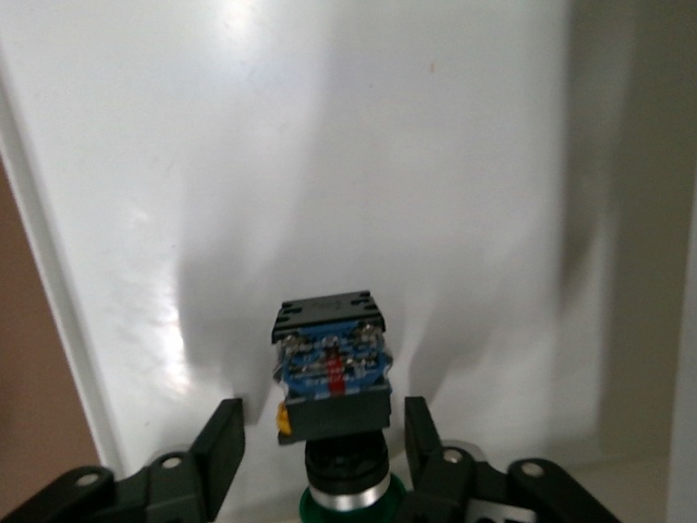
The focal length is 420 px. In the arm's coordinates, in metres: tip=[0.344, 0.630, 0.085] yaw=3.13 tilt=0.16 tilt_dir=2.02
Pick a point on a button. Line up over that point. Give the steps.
Button: at (330, 360)
Going straight down, the gripper lands at: (323, 416)
Offset right in the image ~ 0.003 m
Offset up in the image ~ 0.039 m
Image right, in the arm's axes = (cos(yaw), sin(yaw)) = (cos(3.13), sin(3.13)) = (-1.000, 0.012)
Image up, in the arm's axes = (-sin(yaw), cos(yaw)) = (-0.012, -1.000)
Move = offset right * image right + offset up * image up = 0.003 * (-1.000, 0.012) + 0.039 * (-0.012, -1.000) = (-0.003, -0.039) m
Target = tip + move = (0.344, 0.630) + (-0.003, -0.039) = (0.341, 0.591) m
Length of the move = sqrt((-0.003)**2 + (-0.039)**2) = 0.039 m
Lined up already (within 0.02 m)? 0.039 >= 0.02, so no
